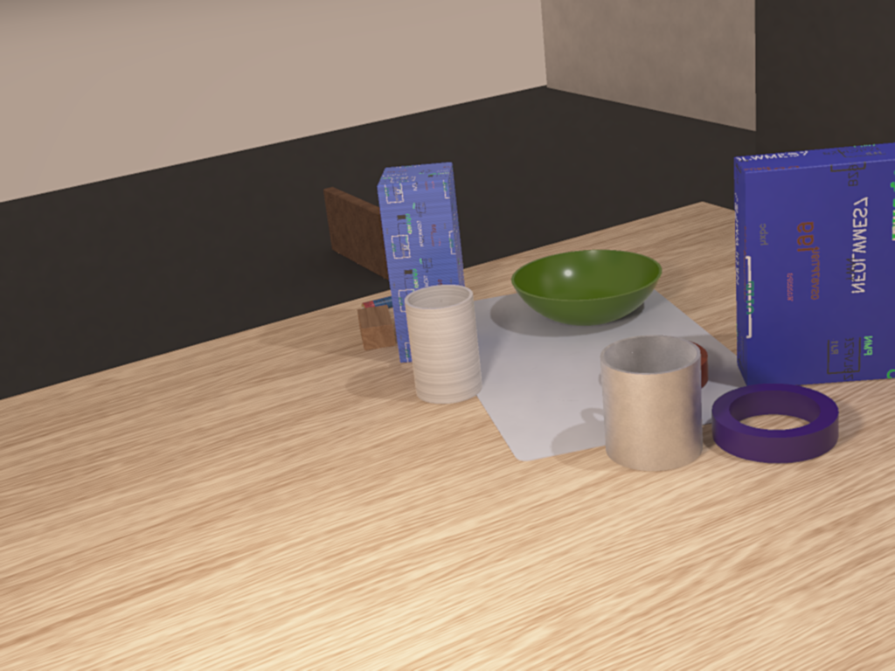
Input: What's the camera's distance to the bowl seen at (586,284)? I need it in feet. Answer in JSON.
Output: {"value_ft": 4.6}
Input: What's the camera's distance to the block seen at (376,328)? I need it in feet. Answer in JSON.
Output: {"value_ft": 4.3}
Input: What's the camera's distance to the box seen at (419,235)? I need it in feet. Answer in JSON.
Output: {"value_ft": 4.0}
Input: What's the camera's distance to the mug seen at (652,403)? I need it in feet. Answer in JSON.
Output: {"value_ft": 3.2}
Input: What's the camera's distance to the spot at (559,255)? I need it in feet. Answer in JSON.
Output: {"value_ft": 4.6}
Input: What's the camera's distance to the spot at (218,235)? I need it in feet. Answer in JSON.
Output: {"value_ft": 14.4}
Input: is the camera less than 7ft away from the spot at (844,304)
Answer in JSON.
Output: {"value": true}
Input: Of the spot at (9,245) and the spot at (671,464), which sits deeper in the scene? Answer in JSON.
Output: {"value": "spot at (9,245)"}
